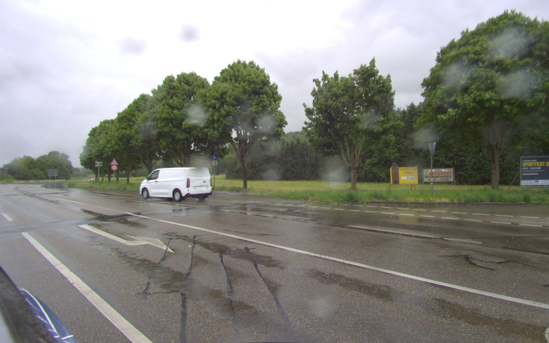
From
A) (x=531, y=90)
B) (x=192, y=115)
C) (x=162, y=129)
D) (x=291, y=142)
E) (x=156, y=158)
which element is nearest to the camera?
(x=531, y=90)

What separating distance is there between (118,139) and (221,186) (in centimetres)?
2473

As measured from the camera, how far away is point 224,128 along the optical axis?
861 inches

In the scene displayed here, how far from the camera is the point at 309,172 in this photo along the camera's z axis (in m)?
55.3

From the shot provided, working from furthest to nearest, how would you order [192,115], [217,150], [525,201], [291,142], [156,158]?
[291,142] → [156,158] → [217,150] → [192,115] → [525,201]

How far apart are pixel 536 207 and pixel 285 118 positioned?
1653cm

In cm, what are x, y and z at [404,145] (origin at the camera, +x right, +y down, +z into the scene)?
(2048, -376, 4346)

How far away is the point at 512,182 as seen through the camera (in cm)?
3378

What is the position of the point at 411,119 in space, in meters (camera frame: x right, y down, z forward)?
(21.97, -7.66, 44.50)

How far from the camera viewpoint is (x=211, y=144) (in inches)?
1156

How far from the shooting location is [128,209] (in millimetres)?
12450

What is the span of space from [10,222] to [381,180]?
43297mm

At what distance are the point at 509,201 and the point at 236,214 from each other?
13.2 metres

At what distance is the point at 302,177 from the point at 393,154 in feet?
59.6

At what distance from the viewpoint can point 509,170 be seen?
1361 inches

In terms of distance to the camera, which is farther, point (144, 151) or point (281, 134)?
point (144, 151)

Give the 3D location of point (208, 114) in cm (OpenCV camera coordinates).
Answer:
(-506, -448, 2329)

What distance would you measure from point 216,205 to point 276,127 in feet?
35.1

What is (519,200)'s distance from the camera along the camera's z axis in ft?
44.9

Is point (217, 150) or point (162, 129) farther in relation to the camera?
point (217, 150)

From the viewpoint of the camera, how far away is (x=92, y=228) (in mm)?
7813

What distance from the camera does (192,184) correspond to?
15.4 metres

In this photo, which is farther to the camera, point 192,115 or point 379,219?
point 192,115
